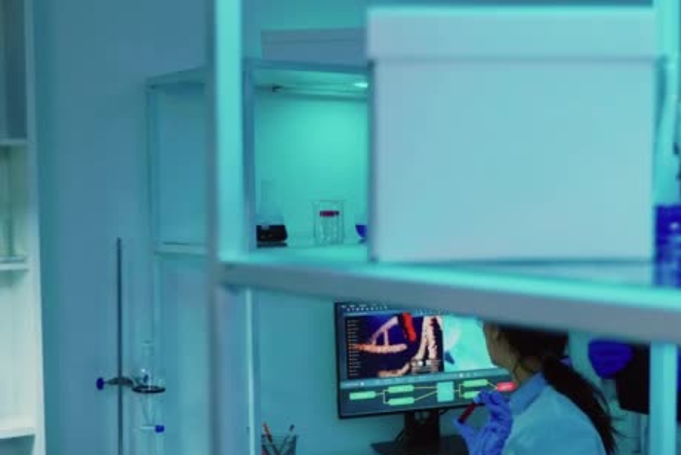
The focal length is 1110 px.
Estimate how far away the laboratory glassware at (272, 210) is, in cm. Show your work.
Edge pixels: (271, 179), (271, 247)
Physical span ≈ 18.5 cm
Span in pixels = 247 - 179 = 68 px
Depth = focal length · physical span / span in pixels = 1110 · 18.5 / 68 = 302.0 cm
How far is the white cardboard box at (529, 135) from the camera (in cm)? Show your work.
Edge pixels: (372, 129), (655, 129)
Physical span ≈ 17.5 cm
Span in pixels = 655 - 372 = 283 px
Depth = focal length · physical span / span in pixels = 1110 · 17.5 / 283 = 68.6 cm
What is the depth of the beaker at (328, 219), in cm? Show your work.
Edge pixels: (328, 199), (328, 244)
Physical span ≈ 13.4 cm
Span in pixels = 244 - 199 = 45 px
Depth = focal length · physical span / span in pixels = 1110 · 13.4 / 45 = 330.5 cm
